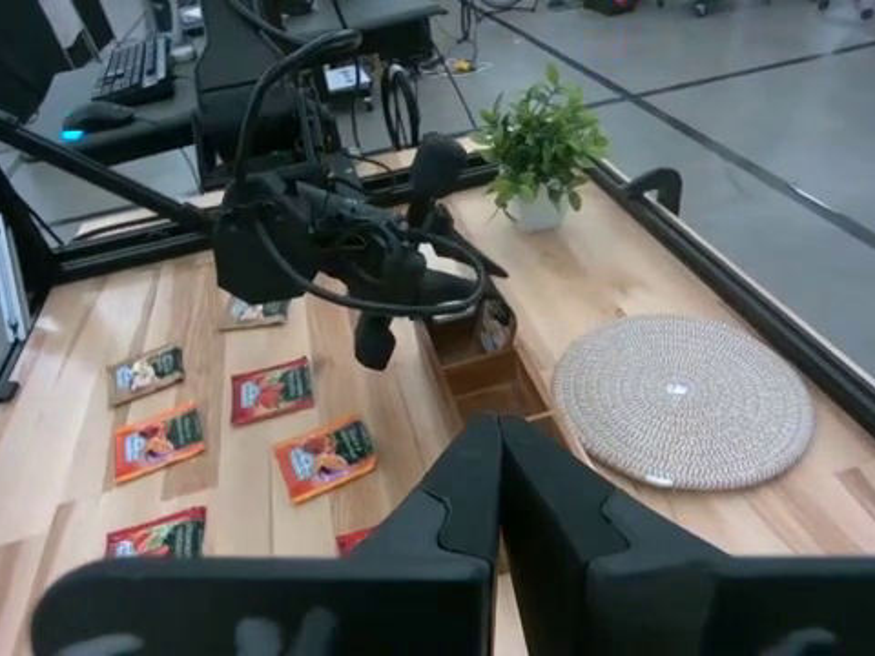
Ignoring left-right and up-down, how far ahead of the fingers along the tool axis is the round white woven disc, in centimetres? Answer: 32.9
If you want to line up with the round white woven disc, is it a left or a right move? Answer: right
